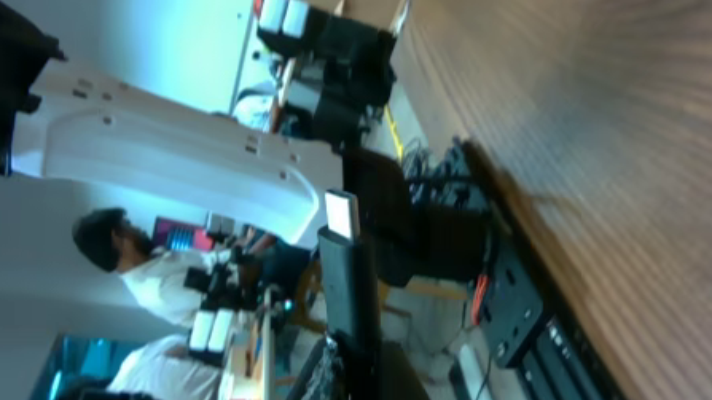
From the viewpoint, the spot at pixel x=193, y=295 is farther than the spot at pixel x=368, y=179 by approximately 5.1 feet.
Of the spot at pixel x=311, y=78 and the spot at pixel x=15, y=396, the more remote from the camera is the spot at pixel x=15, y=396.
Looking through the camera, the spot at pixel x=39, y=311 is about 14.9 feet away.
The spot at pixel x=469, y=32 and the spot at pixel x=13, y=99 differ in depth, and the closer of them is the spot at pixel x=13, y=99.
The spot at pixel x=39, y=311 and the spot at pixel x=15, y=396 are 2.2 feet apart.
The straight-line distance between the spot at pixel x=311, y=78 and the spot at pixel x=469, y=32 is 10.4 feet.
